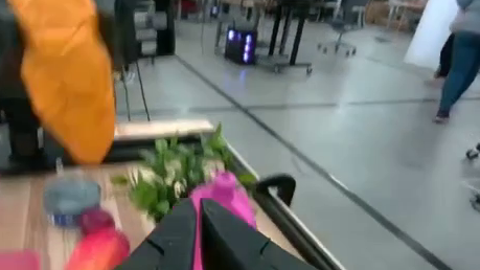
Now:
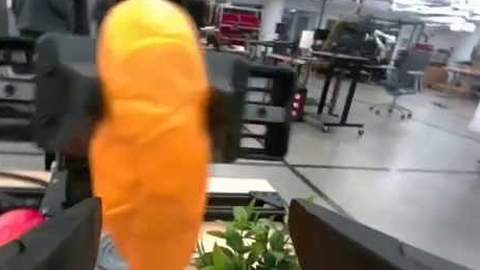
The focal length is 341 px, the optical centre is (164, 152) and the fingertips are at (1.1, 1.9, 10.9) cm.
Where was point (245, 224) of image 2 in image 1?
[166, 152]
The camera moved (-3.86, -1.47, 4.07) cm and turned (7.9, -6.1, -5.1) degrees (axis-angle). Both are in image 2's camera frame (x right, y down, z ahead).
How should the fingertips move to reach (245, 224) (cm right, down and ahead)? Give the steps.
Same point in image 1: (166, 152)
Lens distortion: small
With the camera's turn undone = (166, 152) rotated by (-7.9, 6.1, 5.1) degrees = (201, 201)
Disparity in x = 201 - 245 = -44 px
Pixels from centre = 201 - 164 = 37 px
Depth = (focal length · move right - pixels from centre · move ahead) / disparity = (341 · (-3.86) - 37 · 4.07) / (-44) = (-1316.26 - 150.59) / (-44) = -1466.85 / (-44) = 33.3 cm
Right of the camera = (x - centre x) · depth / focal length = (245 - 164) · 33.3 / 341 = 7.9 cm
Down from the camera = (y - centre y) · depth / focal length = (224 - 152) · 33.3 / 341 = 7.0 cm
Offset = (right, down, depth) - fingertips = (7.9, 7.0, 33.3) - (1.1, 1.9, 10.9) = (6.8, 5.1, 22.4) cm
Would closing now pinch that exact spot? no
